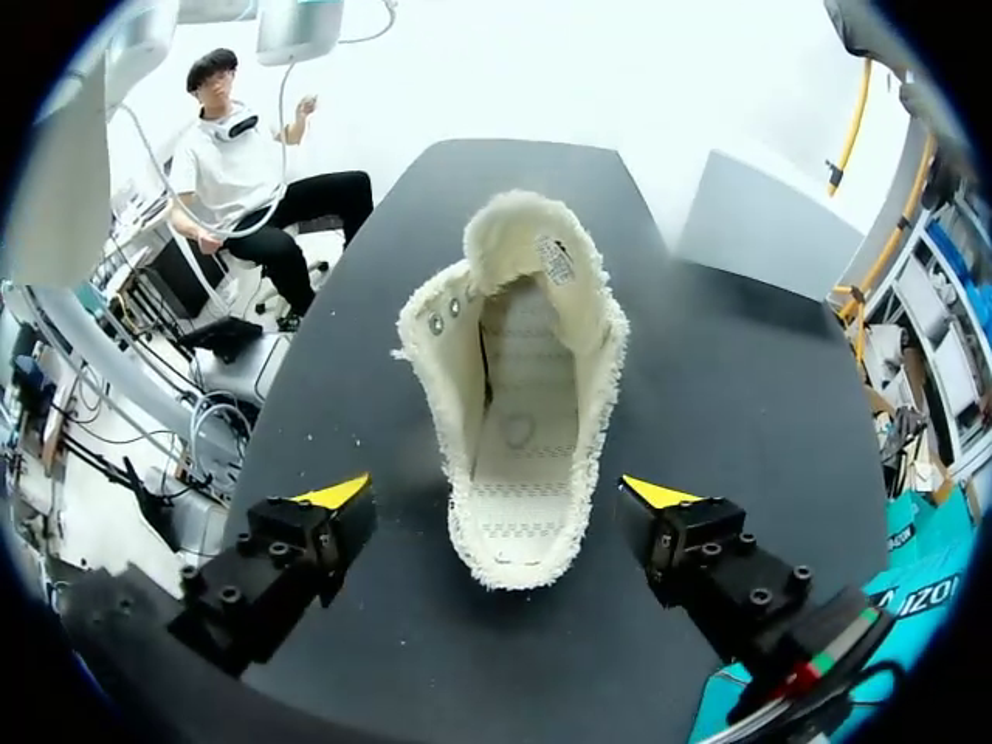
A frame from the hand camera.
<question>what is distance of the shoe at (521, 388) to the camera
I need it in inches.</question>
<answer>approximately 9in</answer>
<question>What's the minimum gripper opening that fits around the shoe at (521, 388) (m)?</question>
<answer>approximately 0.09m</answer>
